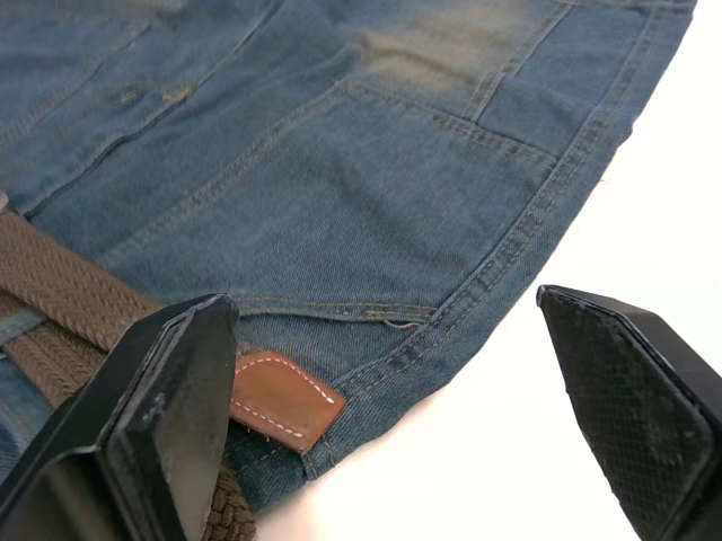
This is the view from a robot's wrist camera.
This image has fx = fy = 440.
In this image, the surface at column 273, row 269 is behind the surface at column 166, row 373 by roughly 14.8 centimeters.
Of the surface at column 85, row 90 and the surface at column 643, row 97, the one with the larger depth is the surface at column 85, row 90.
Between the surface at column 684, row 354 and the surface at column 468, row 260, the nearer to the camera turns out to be the surface at column 684, row 354.
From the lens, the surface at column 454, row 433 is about 17.0 centimeters away.
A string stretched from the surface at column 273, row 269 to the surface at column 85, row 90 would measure 22.5 centimeters.
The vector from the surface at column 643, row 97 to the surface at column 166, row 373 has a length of 31.1 centimeters.
